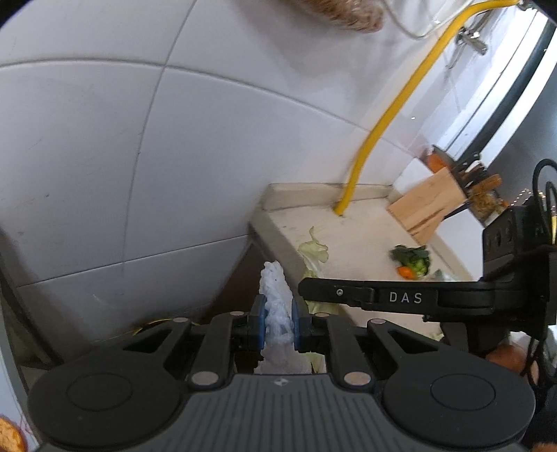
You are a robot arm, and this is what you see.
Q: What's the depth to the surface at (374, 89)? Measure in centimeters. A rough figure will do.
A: Close to 33 cm.
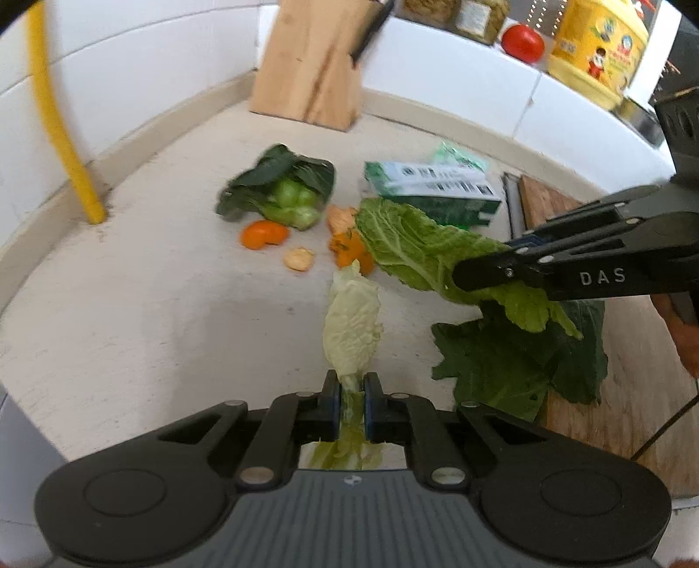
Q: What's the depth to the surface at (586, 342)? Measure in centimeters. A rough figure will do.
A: Close to 20 cm.
